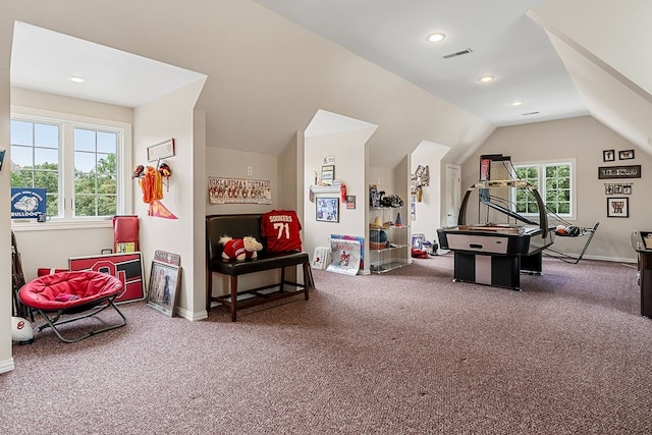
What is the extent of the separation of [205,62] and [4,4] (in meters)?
1.38

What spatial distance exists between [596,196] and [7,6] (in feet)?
29.8

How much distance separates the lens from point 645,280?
3.74 metres

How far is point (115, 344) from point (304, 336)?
1585mm

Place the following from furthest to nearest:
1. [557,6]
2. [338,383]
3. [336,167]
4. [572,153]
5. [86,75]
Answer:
1. [572,153]
2. [336,167]
3. [86,75]
4. [557,6]
5. [338,383]

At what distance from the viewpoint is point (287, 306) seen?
421cm

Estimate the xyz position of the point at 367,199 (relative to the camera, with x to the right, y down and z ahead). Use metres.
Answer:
(0.68, -0.30, 6.06)

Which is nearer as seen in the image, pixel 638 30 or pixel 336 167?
pixel 638 30

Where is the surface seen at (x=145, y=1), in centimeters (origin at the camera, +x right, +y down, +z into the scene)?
(-129, -154, 262)

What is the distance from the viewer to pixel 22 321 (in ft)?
10.1

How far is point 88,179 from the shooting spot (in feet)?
14.7

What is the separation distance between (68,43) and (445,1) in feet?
10.0

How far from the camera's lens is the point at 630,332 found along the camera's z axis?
132 inches

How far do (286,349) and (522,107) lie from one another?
6160mm

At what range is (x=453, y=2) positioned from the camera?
10.1ft

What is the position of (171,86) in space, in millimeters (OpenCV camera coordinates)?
(-1608, -1369, 3824)

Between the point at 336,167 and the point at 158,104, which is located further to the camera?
the point at 336,167

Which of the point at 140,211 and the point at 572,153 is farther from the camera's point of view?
the point at 572,153

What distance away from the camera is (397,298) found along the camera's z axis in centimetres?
453

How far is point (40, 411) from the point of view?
2.12 metres

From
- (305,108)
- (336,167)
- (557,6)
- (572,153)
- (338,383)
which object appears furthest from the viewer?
(572,153)

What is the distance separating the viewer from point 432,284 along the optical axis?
529 cm

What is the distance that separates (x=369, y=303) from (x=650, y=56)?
3.44 meters
